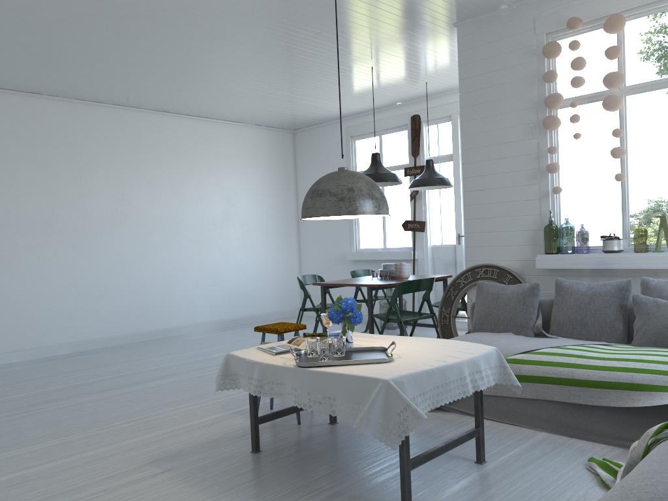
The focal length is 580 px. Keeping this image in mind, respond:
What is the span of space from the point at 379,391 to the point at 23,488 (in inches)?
91.9

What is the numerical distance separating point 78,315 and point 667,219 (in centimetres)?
754

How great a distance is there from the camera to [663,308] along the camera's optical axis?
4.31 m

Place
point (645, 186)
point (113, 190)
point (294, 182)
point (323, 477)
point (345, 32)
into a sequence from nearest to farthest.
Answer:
point (323, 477)
point (645, 186)
point (345, 32)
point (113, 190)
point (294, 182)

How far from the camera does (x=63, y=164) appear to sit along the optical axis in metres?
8.31

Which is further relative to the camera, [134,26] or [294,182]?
[294,182]

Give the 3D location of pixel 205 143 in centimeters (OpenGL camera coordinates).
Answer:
(-222, 203, -1003)

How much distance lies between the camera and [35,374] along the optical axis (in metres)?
6.93

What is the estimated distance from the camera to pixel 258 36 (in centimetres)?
623

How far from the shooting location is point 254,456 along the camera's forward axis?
12.9 ft

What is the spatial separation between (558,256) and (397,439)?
3029mm

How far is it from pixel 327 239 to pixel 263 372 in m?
7.51

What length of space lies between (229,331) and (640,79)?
7.08m

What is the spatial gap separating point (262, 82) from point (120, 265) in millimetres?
3540

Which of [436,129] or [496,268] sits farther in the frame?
[436,129]

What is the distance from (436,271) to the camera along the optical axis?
9.35 m

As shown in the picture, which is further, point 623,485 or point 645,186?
point 645,186

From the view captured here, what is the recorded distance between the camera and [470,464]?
3.62 m

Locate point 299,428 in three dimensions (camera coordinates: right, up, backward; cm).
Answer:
(-27, -130, -448)

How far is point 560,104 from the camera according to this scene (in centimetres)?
534

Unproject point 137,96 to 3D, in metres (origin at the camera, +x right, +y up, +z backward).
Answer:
(-2.86, 2.40, -8.41)

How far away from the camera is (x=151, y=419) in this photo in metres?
4.88

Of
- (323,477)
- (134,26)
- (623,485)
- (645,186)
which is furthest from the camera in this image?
(134,26)
